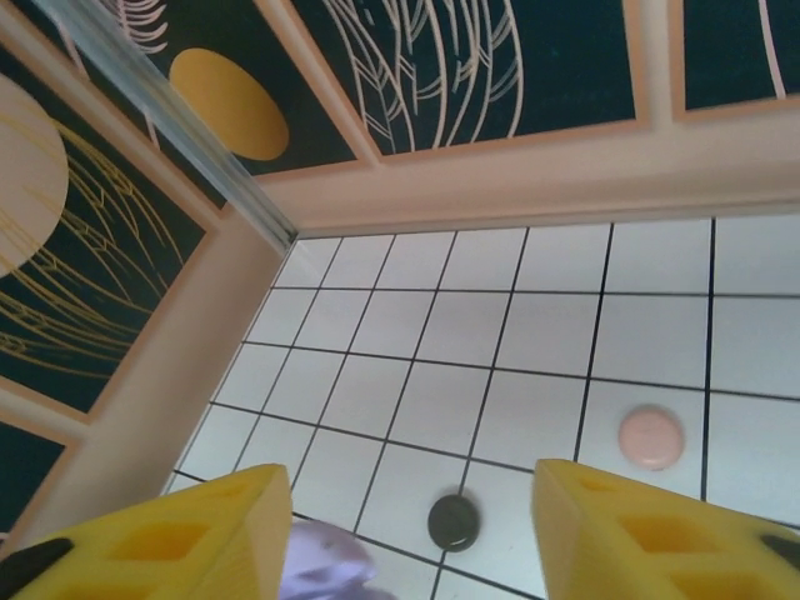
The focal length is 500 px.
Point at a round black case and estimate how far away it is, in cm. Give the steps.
Location: (453, 521)
Edges: (428, 523), (479, 523)
Apparent size = 479 - 428 = 51 px
Physical size ~ 4.7 cm
Distance = focal length * physical size / apparent size = 500 * 4.7 / 51 = 46.1 cm
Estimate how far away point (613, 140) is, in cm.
51.8
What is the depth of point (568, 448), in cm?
45.2
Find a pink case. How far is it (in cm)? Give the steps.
Location: (650, 438)
Edges: (651, 405), (651, 469)
Apparent size = 469 - 405 = 64 px
Physical size ~ 5.6 cm
Distance = focal length * physical size / apparent size = 500 * 5.6 / 64 = 43.8 cm
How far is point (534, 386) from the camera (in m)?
0.501
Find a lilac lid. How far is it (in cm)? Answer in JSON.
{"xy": [325, 564], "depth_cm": 13.5}
